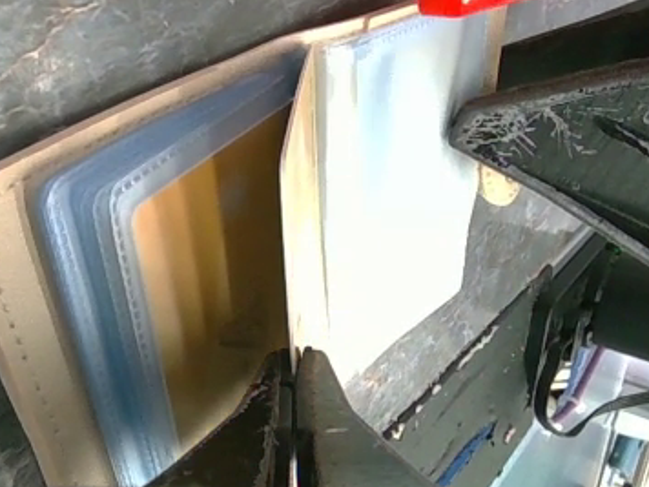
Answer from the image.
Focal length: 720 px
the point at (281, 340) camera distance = 15.6 cm
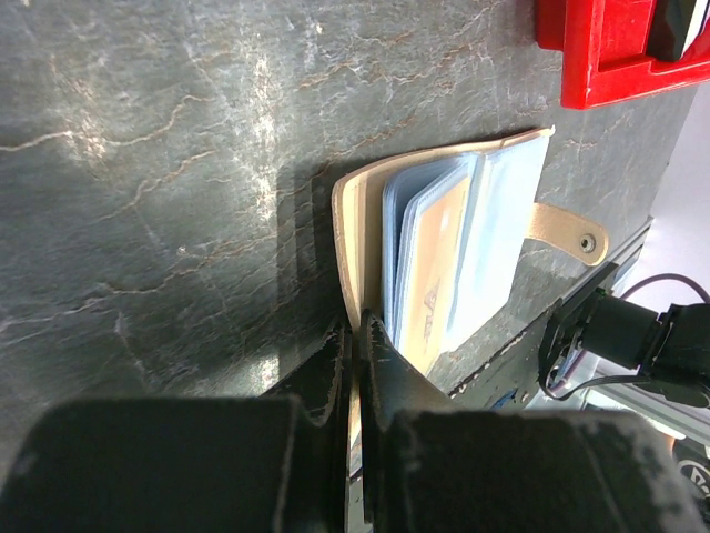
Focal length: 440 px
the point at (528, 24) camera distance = 17.4 cm
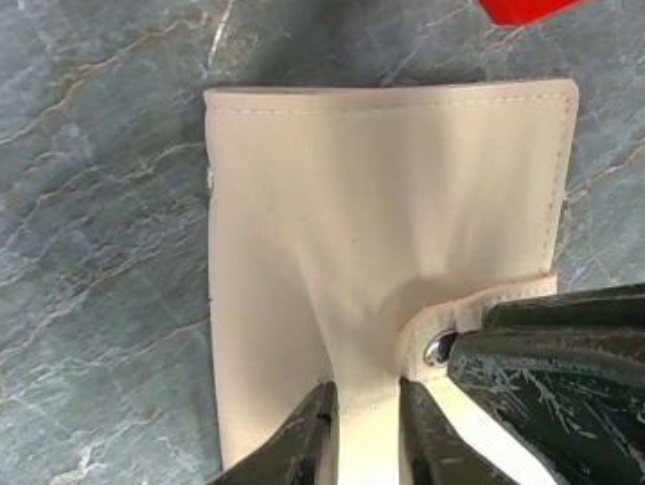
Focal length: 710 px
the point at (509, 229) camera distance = 15.9 cm
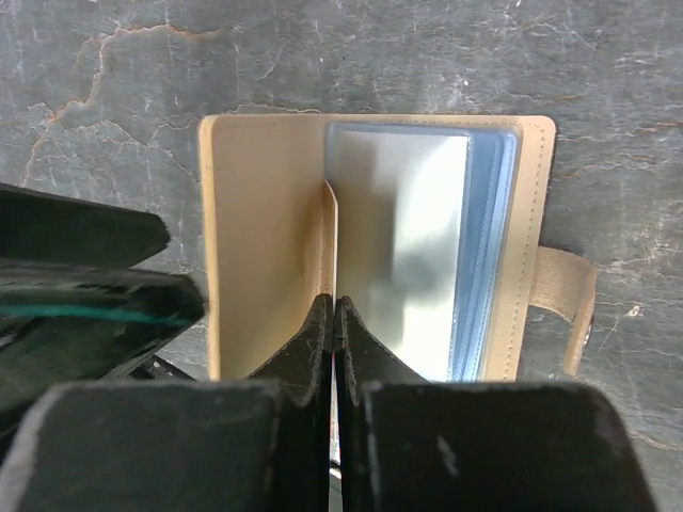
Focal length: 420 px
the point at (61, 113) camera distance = 24.5 cm
